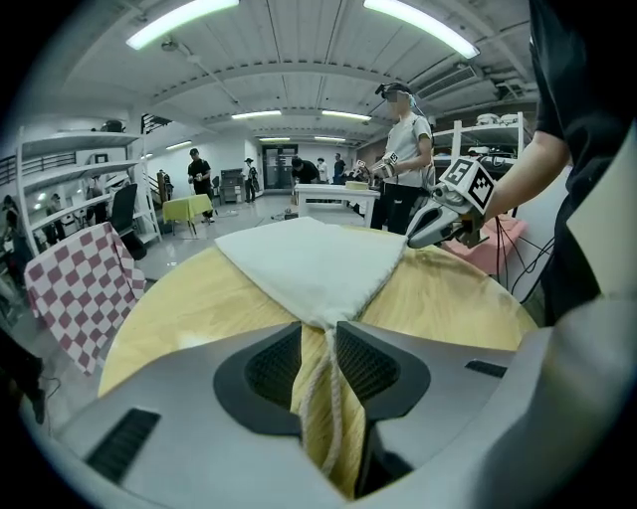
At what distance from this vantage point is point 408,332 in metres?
0.13

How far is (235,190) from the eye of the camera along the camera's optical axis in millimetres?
5088

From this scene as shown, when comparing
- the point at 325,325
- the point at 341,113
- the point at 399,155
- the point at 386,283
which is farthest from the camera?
the point at 341,113

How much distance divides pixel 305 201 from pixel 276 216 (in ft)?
8.67

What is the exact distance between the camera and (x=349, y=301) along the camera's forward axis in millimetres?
161

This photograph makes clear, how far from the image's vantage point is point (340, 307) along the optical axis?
0.501 ft

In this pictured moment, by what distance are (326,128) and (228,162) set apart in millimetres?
4032

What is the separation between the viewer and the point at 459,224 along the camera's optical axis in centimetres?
20.5

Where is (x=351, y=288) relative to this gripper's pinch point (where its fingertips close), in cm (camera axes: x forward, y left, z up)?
(7.1, -3.1, 0.5)

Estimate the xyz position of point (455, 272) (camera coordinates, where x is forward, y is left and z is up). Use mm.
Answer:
(219, -247, -42)

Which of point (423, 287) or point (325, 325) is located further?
point (423, 287)

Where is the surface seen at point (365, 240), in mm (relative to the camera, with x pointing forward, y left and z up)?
(323, -101, 22)

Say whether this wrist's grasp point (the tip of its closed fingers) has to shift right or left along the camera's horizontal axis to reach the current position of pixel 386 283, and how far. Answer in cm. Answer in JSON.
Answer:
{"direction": "right", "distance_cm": 8.6}

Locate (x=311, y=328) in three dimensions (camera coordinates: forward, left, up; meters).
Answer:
(0.134, 0.009, -0.076)

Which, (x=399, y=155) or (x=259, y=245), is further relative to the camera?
(x=399, y=155)

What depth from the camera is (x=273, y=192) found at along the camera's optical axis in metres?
5.63

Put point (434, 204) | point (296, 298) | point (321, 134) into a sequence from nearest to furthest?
point (296, 298) → point (434, 204) → point (321, 134)

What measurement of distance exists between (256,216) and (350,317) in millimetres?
3742

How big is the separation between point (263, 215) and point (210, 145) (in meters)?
4.37

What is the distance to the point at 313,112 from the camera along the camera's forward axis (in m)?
3.41

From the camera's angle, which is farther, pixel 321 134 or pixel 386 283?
pixel 321 134

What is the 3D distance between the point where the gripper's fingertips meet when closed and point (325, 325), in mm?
27

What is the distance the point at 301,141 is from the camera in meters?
5.15

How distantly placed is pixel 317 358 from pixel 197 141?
7642mm

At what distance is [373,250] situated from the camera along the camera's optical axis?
0.28 meters

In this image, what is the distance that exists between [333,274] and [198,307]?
0.18m

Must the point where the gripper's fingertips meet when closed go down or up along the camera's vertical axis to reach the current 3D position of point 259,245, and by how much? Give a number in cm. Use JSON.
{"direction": "up", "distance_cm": 6.3}
